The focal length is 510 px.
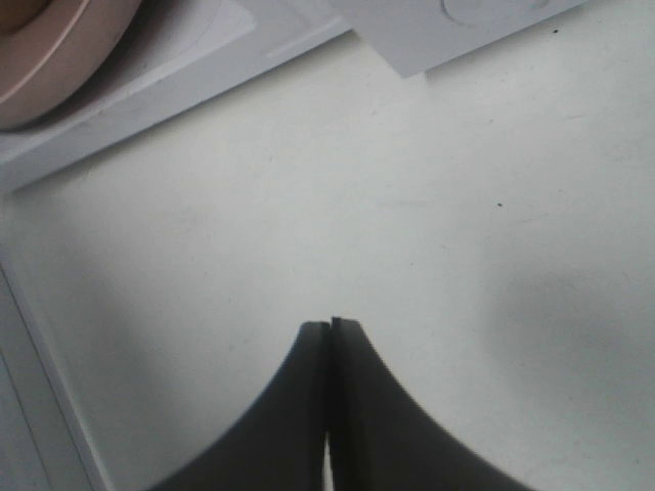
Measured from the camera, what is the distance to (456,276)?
0.204 m

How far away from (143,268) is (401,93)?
0.177 metres

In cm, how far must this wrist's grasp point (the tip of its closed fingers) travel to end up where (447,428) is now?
9.8

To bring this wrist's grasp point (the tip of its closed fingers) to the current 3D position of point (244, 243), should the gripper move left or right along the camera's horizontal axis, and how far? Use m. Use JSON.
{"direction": "left", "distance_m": 0.043}

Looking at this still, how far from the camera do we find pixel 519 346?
0.615ft

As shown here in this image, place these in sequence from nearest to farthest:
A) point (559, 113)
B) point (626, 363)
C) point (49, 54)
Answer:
point (626, 363)
point (559, 113)
point (49, 54)

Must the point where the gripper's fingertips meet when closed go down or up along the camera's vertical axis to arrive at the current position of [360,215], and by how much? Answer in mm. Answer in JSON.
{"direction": "up", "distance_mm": 36}

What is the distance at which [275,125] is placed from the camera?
0.874ft

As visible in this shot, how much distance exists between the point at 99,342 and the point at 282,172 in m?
0.155

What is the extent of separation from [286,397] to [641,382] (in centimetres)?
13.9

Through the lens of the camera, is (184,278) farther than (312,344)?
Yes

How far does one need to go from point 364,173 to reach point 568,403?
12.2 centimetres

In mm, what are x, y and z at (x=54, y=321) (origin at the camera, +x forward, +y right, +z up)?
(328, -173, -61)

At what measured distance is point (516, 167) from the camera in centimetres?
20.0

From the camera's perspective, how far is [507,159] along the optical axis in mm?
202

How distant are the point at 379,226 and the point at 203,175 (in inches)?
4.53

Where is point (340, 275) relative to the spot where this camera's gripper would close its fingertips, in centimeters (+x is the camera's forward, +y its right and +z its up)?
(11.1, 0.6, 0.8)

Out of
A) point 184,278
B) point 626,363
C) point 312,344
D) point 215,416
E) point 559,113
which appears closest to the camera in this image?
point 312,344

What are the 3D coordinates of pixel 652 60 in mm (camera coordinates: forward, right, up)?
(182, 115, 58)

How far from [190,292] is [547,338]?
17.8 cm

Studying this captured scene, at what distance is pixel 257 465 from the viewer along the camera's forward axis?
2.51 inches

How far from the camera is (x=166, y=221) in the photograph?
295mm

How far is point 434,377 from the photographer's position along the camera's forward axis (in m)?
0.201

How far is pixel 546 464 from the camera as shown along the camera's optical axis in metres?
0.176

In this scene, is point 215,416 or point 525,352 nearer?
point 525,352

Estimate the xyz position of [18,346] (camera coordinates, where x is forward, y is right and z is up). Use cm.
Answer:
(31.8, -19.0, -7.5)

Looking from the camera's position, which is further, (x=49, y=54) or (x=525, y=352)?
(x=49, y=54)
